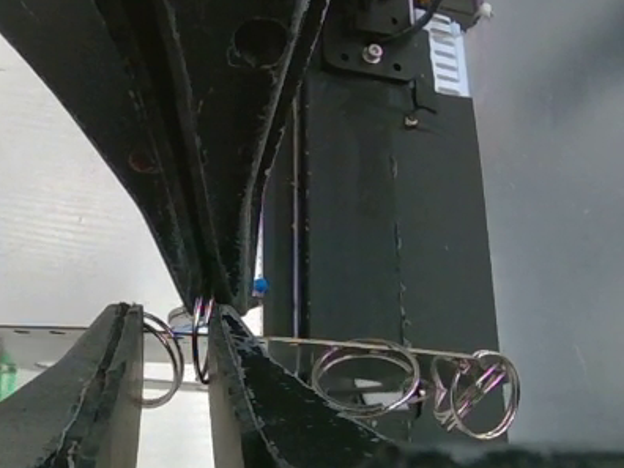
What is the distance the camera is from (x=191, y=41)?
3.70 inches

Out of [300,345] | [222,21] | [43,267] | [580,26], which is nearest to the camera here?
[222,21]

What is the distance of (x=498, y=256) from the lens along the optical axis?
481 mm

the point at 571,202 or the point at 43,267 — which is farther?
the point at 571,202

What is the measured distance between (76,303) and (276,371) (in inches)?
11.13

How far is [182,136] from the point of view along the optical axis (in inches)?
4.42

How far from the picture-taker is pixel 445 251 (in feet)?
1.525

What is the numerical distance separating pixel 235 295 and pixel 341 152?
324 millimetres

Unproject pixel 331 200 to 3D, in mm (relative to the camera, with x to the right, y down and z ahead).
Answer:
(11, -21, 447)

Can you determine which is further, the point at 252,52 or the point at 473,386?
the point at 473,386

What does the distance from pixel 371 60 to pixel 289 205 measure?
12.7 centimetres

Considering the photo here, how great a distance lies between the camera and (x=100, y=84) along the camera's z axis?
0.102 metres

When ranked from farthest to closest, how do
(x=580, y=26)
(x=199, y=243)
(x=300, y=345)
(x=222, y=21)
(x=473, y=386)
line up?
(x=580, y=26) → (x=473, y=386) → (x=300, y=345) → (x=199, y=243) → (x=222, y=21)

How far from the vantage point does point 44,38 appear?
0.094 meters

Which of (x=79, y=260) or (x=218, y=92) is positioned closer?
(x=218, y=92)

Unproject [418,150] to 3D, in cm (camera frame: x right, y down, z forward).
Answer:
(6.9, -5.7, 48.6)

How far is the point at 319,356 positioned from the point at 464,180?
16.9 cm

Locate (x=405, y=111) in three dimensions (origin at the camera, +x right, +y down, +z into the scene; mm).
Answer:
(62, -85, 494)

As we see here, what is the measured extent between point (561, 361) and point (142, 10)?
0.431 m

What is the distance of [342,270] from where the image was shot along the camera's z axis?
0.432 metres

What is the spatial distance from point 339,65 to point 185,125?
0.385 meters

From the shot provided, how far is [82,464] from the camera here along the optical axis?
64 mm

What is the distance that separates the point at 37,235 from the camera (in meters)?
0.362
